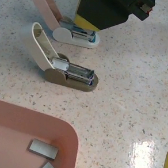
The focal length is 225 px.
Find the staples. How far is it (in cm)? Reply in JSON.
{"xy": [42, 148], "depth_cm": 22.0}
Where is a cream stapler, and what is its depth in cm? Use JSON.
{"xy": [59, 60], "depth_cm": 26.4}
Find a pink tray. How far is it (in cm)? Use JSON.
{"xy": [64, 135], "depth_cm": 21.1}
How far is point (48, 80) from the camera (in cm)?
26.9
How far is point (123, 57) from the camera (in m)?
0.32
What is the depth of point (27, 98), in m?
0.26
